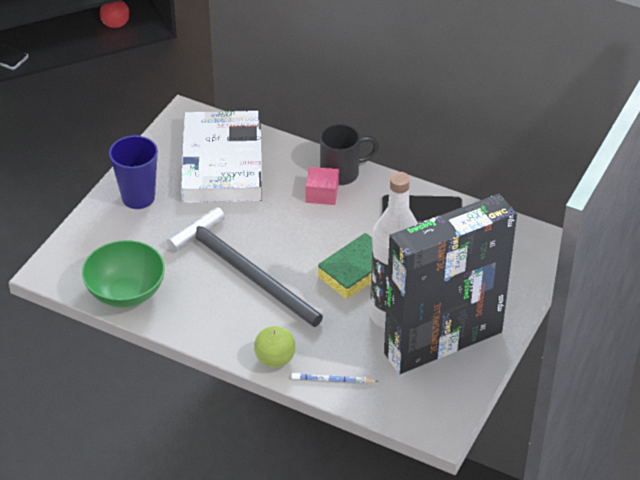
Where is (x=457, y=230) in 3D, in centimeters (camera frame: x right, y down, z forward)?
(20.5, -1.4, 237.2)

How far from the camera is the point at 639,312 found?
2724mm

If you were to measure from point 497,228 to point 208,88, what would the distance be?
2197mm

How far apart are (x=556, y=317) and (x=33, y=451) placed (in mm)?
1820

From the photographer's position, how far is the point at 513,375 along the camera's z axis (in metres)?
3.311

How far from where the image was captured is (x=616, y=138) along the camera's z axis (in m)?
2.024

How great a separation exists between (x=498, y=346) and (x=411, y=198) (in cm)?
35.9

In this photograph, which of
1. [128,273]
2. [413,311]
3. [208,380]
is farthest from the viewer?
[208,380]

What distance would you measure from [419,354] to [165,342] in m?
0.411

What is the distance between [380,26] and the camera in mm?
2860

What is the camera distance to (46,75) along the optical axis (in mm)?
4515

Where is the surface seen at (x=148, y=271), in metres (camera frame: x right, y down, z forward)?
(-0.287, 0.053, 2.665)

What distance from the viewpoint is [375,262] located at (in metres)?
2.509

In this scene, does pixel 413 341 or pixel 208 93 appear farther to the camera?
pixel 208 93

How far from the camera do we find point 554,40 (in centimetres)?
269.5

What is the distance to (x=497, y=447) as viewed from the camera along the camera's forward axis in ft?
11.466

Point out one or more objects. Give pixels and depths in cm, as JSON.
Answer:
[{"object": "block", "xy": [322, 185], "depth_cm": 277.4}, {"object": "bowl", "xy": [123, 273], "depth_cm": 267.4}]

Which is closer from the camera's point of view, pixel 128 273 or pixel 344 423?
pixel 344 423
